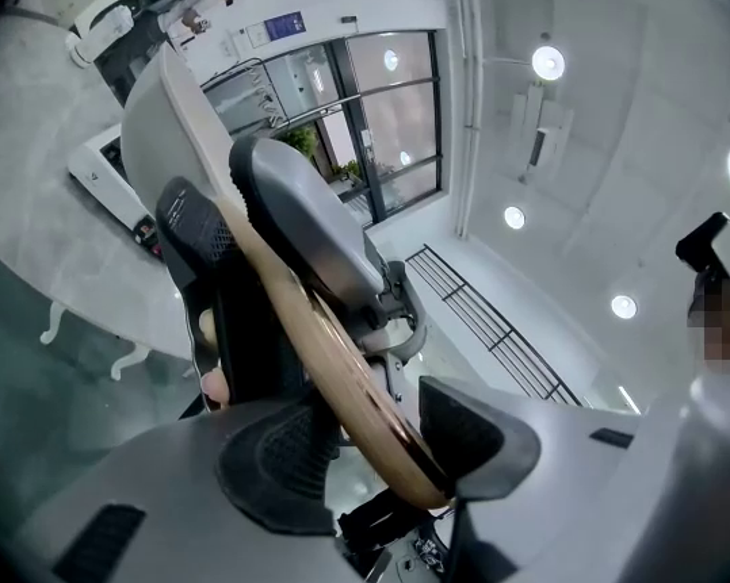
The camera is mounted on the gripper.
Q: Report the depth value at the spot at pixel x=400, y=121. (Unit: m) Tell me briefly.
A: The camera is separated from the spot at pixel x=400, y=121 by 2.476 meters.
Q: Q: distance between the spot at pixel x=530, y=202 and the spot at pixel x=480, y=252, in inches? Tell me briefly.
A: The distance from the spot at pixel x=530, y=202 to the spot at pixel x=480, y=252 is 59.2 inches.
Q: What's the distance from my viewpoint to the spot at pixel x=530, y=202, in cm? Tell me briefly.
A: Seen from the camera, the spot at pixel x=530, y=202 lies at a depth of 257.7 centimeters.
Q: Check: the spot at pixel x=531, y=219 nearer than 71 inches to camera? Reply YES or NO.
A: NO
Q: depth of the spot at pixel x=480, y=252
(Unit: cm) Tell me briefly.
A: The spot at pixel x=480, y=252 sits 391.7 centimeters from the camera.
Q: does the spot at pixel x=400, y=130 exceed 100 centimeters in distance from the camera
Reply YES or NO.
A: YES
